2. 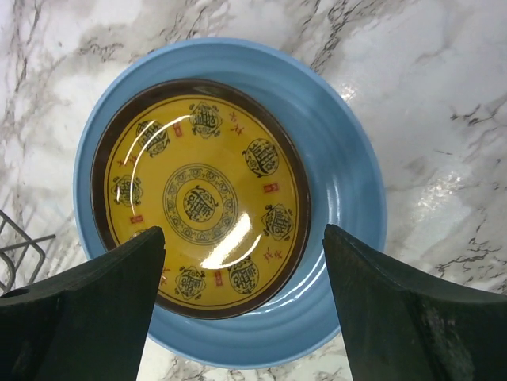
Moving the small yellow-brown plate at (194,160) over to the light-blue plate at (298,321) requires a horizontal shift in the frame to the right.
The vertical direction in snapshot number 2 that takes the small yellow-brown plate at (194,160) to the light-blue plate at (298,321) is down.
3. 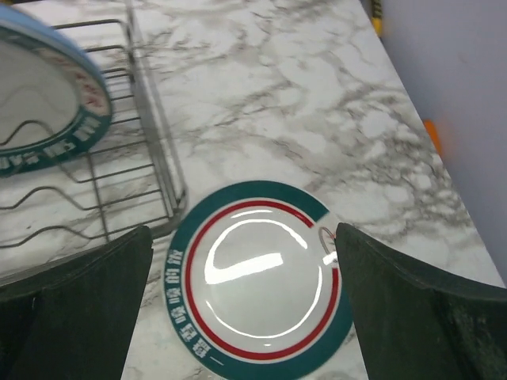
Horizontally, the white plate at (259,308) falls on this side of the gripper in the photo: right
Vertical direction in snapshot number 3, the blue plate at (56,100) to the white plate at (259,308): down.
